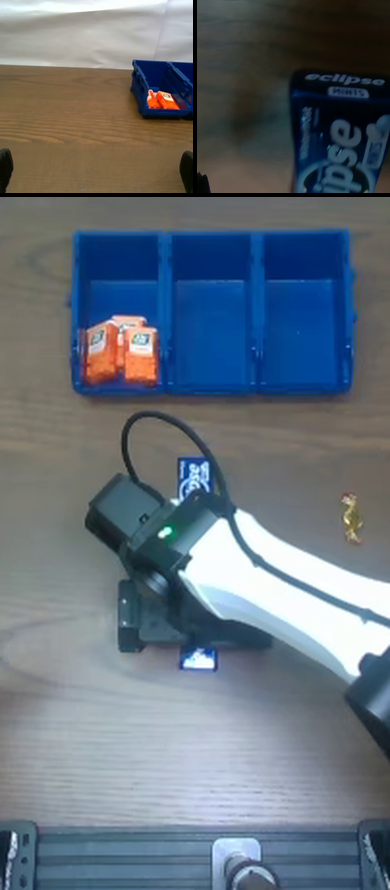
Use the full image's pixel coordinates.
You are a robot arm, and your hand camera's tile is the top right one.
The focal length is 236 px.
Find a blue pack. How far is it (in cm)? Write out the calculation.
Position in the image: (345, 160)
Edges: (294, 150), (386, 151)
Apparent size = sqrt((386 - 294)^2 + (151 - 150)^2) = 92 px
Actual size ≈ 3.5 cm
Depth = focal length * actual size / apparent size = 236 * 3.5 / 92 = 9.0 cm
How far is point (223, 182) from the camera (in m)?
0.128
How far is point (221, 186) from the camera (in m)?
0.129
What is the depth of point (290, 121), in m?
0.109
